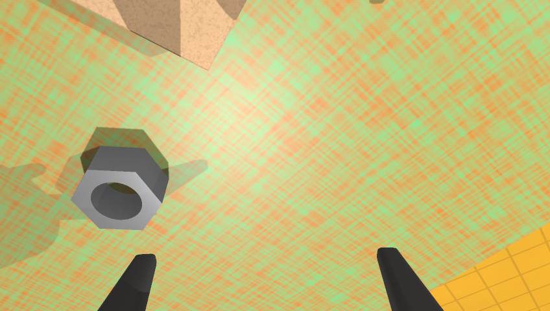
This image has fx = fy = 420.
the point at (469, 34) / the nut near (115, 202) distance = 19.3 cm
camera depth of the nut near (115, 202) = 22.3 cm
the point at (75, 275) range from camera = 26.8 cm
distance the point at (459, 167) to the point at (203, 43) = 15.8 cm
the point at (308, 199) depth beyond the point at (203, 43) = 9.5 cm
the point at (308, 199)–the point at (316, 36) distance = 9.5 cm
